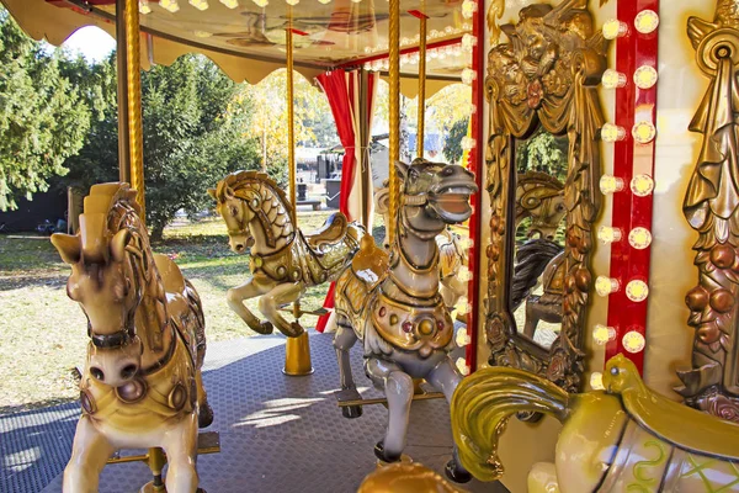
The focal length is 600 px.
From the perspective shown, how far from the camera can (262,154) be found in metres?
10.9

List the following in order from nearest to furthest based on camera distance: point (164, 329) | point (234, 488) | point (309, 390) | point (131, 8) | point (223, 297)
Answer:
point (164, 329) → point (131, 8) → point (234, 488) → point (309, 390) → point (223, 297)

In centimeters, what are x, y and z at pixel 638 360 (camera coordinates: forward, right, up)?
(178, 79, -34)

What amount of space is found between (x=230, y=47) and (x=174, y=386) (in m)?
3.54

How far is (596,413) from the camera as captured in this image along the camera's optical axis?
3.29 ft

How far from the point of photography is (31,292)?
725 cm

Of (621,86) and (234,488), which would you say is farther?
(234,488)

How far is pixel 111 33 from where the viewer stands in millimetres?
3684

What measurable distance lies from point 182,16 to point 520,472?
3096 mm

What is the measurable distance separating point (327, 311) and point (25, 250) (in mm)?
6738

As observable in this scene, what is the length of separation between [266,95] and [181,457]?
1001cm

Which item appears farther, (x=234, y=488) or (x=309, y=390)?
(x=309, y=390)

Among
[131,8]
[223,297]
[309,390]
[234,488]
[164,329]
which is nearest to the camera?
[164,329]

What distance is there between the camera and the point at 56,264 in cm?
856

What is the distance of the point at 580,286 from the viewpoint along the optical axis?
1918mm

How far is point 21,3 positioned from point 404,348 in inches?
94.0

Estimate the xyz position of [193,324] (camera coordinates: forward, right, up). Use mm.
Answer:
(2199, -639, -285)

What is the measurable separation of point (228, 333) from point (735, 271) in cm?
522

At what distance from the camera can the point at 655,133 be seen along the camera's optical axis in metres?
1.69

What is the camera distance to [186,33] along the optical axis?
4.14 metres

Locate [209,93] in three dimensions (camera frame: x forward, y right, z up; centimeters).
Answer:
(1045, -276, 265)

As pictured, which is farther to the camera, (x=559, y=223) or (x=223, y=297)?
(x=223, y=297)

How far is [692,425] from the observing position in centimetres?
96
